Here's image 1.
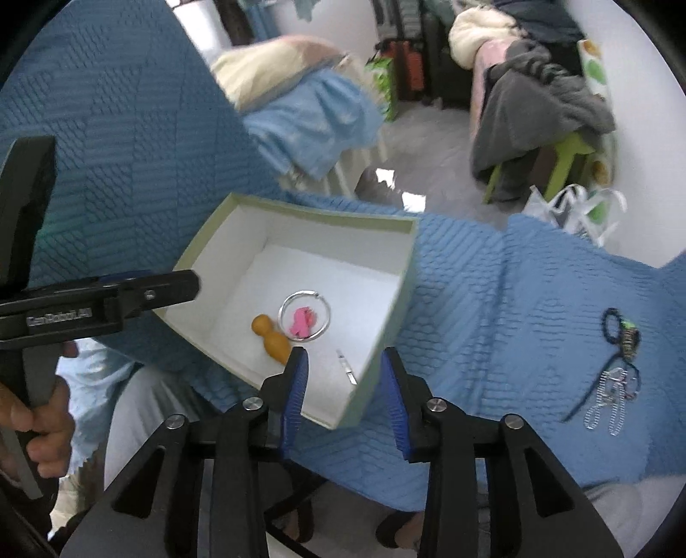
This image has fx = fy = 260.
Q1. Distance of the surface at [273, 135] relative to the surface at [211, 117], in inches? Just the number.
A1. 5.3

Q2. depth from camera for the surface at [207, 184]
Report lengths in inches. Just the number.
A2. 11.2

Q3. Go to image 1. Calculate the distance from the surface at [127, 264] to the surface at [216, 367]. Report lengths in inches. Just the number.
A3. 6.5

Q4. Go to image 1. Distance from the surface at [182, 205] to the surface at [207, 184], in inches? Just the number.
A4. 1.7

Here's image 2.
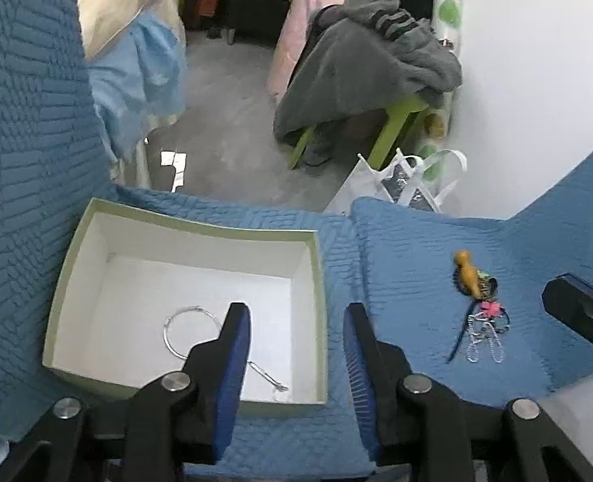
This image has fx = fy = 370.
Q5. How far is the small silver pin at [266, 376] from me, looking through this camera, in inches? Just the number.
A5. 14.9

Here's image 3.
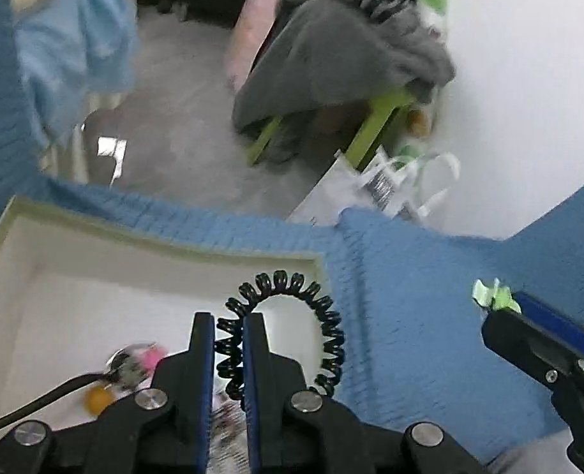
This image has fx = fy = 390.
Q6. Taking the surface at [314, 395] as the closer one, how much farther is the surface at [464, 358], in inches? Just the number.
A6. 14.9

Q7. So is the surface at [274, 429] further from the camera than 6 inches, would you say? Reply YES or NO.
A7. NO

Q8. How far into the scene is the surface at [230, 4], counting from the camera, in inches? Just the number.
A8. 52.2

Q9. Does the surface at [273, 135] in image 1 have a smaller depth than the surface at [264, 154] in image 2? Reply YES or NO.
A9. YES

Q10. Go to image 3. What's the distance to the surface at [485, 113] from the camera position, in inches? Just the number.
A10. 32.0

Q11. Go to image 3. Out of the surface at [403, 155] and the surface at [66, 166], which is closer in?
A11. surface at [66, 166]

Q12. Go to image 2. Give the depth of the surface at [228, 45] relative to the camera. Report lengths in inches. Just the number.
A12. 58.2

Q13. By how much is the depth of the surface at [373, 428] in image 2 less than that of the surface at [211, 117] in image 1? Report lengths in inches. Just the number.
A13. 7.2

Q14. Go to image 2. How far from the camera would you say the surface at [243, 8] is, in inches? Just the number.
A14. 52.0

